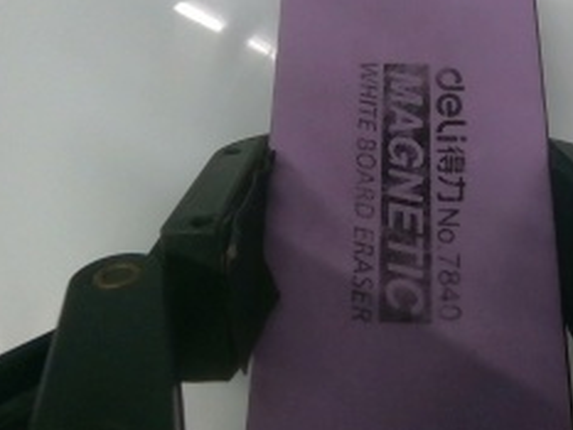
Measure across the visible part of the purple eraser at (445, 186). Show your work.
Real span ≈ 4.4 cm
Opposite edges: (271, 186), (547, 186)
Span in pixels = 547 - 271 = 276 px
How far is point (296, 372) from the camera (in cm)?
7.8
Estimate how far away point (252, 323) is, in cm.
7.8
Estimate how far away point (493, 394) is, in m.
0.075
